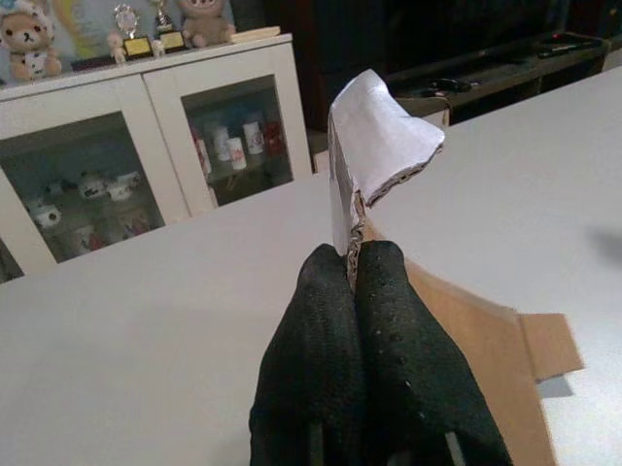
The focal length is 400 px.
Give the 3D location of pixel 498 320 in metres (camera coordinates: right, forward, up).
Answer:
(0.104, 0.223, -0.049)

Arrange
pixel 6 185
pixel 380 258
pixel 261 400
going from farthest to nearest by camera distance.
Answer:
pixel 6 185 → pixel 380 258 → pixel 261 400

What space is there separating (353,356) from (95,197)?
0.95m

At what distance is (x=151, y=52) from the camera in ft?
3.22

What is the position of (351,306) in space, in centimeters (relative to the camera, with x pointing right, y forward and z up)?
(0.7, 7.0, -1.3)

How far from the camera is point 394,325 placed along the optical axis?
0.07m

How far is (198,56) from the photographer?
833mm

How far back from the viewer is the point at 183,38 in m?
1.02

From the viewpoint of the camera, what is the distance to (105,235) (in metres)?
0.91

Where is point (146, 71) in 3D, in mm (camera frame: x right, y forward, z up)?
(-340, 794, 329)

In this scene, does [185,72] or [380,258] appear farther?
[185,72]

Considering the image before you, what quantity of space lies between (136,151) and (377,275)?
2.889ft

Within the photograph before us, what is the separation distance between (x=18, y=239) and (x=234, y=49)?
0.60 metres

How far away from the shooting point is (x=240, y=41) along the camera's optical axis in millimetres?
886

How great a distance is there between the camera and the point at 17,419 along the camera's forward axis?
0.933 ft

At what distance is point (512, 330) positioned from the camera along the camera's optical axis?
0.22 meters

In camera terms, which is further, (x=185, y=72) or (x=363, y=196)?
(x=185, y=72)

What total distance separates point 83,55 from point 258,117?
17.05 inches

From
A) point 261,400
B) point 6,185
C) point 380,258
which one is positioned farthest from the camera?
point 6,185

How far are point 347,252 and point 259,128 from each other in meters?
0.95

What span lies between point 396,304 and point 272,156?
98.5 cm

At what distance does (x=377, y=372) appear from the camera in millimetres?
61

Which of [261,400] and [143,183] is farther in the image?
[143,183]
